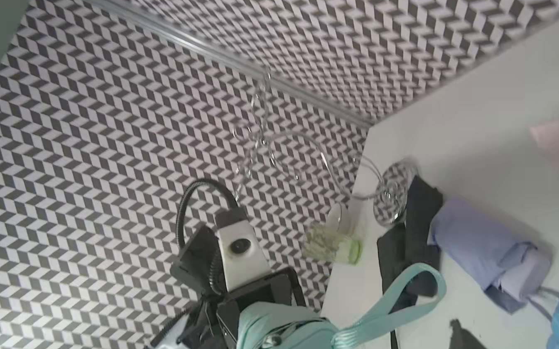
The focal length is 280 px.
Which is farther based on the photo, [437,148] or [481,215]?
[437,148]

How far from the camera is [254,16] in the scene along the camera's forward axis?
0.632 metres

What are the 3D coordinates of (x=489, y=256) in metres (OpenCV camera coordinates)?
(0.237, 0.086, 0.283)

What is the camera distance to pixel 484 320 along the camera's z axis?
0.982ft

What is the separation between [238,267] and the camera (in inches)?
11.08

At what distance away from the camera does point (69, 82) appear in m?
0.753

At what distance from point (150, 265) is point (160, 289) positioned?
6.5 cm

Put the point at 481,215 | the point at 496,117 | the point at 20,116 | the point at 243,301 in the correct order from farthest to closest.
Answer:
the point at 20,116 > the point at 496,117 > the point at 481,215 > the point at 243,301

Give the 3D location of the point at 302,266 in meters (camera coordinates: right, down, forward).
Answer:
(0.077, 0.269, 0.848)

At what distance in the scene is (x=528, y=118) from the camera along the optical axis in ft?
1.095

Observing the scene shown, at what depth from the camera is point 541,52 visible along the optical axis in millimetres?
348

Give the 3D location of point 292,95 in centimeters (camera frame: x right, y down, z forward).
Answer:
(4.9, -22.1, 85.5)

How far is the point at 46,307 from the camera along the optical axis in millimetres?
717

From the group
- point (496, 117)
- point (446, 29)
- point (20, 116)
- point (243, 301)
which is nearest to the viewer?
point (243, 301)

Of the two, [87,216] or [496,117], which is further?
[87,216]

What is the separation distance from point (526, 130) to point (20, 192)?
99.5 centimetres

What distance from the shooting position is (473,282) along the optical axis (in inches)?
12.93

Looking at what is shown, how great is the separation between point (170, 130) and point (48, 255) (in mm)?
388

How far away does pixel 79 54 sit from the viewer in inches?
29.94

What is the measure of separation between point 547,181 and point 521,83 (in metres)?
0.159

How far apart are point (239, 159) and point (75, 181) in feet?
1.276

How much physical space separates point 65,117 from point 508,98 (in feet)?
3.022

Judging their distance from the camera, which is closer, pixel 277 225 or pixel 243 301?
pixel 243 301
